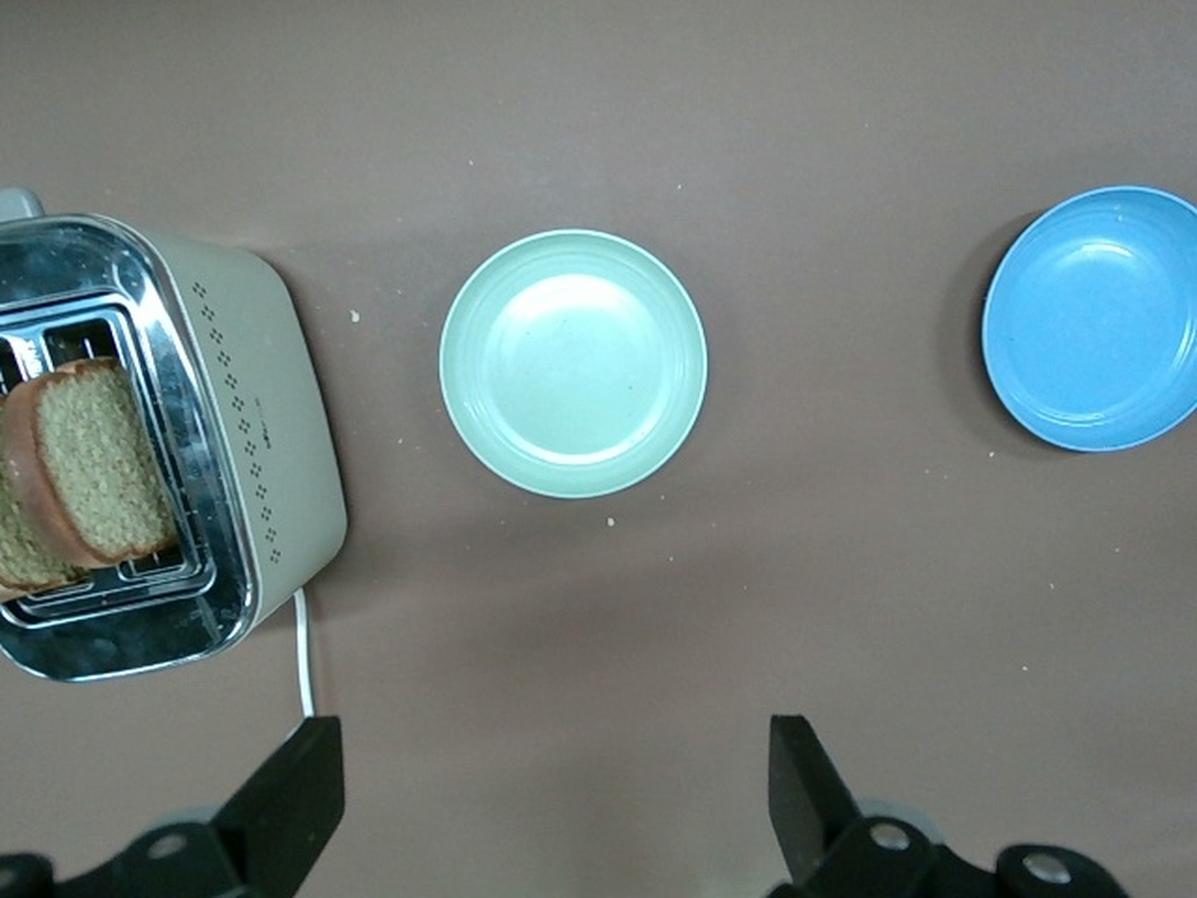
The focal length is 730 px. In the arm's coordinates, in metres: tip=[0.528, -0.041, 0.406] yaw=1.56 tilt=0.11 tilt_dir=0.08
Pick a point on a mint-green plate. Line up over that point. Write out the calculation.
Mint-green plate: at (571, 341)
Where the gripper would land: (585, 436)
Error right in the picture ~ -0.010 m
Error up in the picture ~ 0.073 m
Picture right, in the arm's axes = (cos(yaw), sin(yaw)) = (cos(1.56), sin(1.56)) = (0.011, 1.000)
Picture up, in the arm's axes = (-sin(yaw), cos(yaw)) = (-1.000, 0.011)
Move = error right * picture right + error up * picture up = -0.010 * (0.011, 1.000) + 0.073 * (-1.000, 0.011) = (-0.073, -0.009) m
New position = tip + move = (0.528, -0.041) + (-0.073, -0.009) = (0.455, -0.050) m
Length of the move = sqrt((-0.073)**2 + (-0.009)**2) = 0.074 m
Lined up before moving (within 0.02 m)? 0.074 >= 0.02, so no
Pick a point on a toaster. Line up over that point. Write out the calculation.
Toaster: at (197, 318)
Where the gripper would land: (585, 436)
Error right in the picture ~ -0.209 m
Error up in the picture ~ 0.096 m
Picture right, in the arm's axes = (cos(yaw), sin(yaw)) = (cos(1.56), sin(1.56)) = (0.011, 1.000)
Picture up, in the arm's axes = (-sin(yaw), cos(yaw)) = (-1.000, 0.011)
Move = error right * picture right + error up * picture up = -0.209 * (0.011, 1.000) + 0.096 * (-1.000, 0.011) = (-0.098, -0.208) m
New position = tip + move = (0.528, -0.041) + (-0.098, -0.208) = (0.430, -0.249) m
Length of the move = sqrt((-0.098)**2 + (-0.208)**2) = 0.230 m
Lined up before moving (within 0.02 m)? 0.230 >= 0.02, so no
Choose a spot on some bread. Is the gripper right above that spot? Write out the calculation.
Bread: at (85, 477)
Where the gripper would land: (585, 436)
Error right in the picture ~ -0.248 m
Error up in the picture ~ 0.018 m, after correcting for the viewing angle (in raw pixels, the point is below the landing spot)
Picture right, in the arm's axes = (cos(yaw), sin(yaw)) = (cos(1.56), sin(1.56)) = (0.011, 1.000)
Picture up, in the arm's axes = (-sin(yaw), cos(yaw)) = (-1.000, 0.011)
Move = error right * picture right + error up * picture up = -0.248 * (0.011, 1.000) + 0.018 * (-1.000, 0.011) = (-0.021, -0.248) m
New position = tip + move = (0.528, -0.041) + (-0.021, -0.248) = (0.507, -0.289) m
Length of the move = sqrt((-0.021)**2 + (-0.248)**2) = 0.249 m
Lined up (within 0.02 m)? 0.249 >= 0.02, so no
